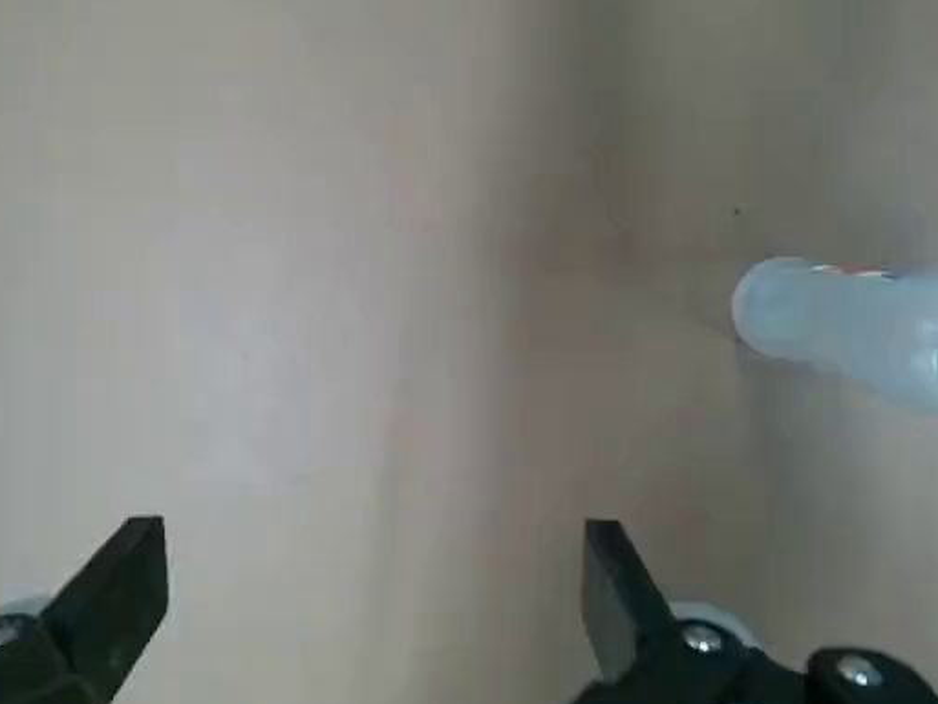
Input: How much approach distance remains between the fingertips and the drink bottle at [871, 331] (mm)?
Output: 294 millimetres
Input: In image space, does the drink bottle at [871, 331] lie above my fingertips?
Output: yes
